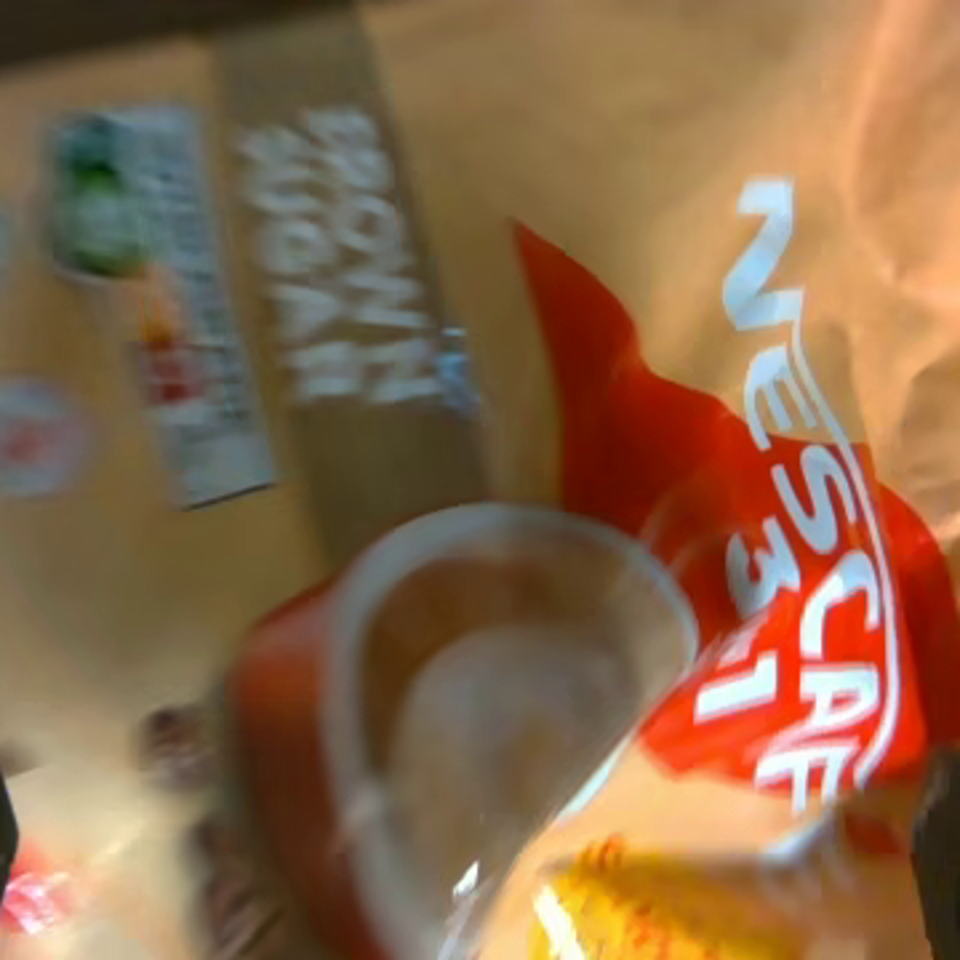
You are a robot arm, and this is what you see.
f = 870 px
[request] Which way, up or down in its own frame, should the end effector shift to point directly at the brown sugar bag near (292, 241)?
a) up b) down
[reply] a)
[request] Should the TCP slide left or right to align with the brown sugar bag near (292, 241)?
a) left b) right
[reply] a)
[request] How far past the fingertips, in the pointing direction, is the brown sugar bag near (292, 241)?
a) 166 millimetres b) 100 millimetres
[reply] b)
